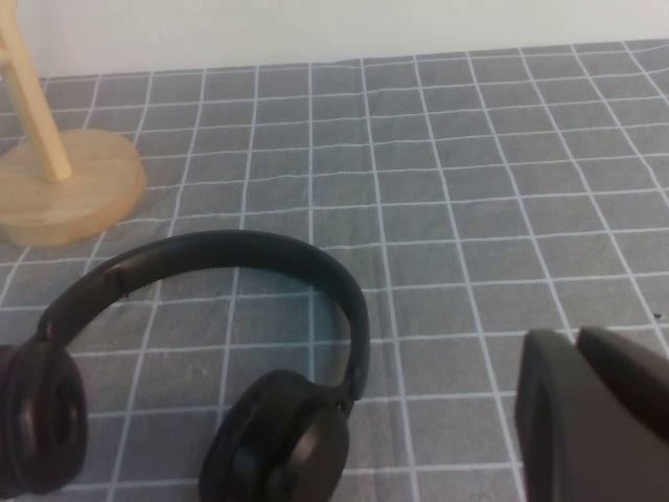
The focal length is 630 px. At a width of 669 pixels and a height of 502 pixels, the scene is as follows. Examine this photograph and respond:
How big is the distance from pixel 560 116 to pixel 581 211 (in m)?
0.121

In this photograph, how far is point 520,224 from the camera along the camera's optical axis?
16.60 inches

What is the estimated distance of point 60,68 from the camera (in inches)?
24.09

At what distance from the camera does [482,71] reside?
0.573m

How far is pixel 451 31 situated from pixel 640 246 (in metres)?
0.293

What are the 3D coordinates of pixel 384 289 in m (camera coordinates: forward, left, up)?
(0.387, -0.036, -0.019)

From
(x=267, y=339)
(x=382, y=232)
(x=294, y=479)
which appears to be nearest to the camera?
(x=294, y=479)

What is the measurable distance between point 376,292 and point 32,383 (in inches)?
7.66

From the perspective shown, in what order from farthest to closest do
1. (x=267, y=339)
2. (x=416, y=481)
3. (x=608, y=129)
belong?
(x=608, y=129), (x=267, y=339), (x=416, y=481)

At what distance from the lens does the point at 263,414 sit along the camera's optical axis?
9.83 inches

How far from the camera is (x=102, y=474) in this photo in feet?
1.018

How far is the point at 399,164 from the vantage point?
47.9cm

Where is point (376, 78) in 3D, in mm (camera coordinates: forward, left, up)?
(575, -46, 163)

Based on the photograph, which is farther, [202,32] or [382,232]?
[202,32]

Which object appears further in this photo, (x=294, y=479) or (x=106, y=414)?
(x=106, y=414)

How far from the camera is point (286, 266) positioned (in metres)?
0.400

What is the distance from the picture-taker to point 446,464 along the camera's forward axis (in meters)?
0.302

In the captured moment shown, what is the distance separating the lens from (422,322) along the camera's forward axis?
366 millimetres

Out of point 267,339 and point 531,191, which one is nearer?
point 267,339

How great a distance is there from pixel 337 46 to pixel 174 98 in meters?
0.161

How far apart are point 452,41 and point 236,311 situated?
365 mm

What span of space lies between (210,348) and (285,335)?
4.4 cm

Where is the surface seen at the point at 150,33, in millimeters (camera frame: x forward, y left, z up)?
(591, 163, 208)
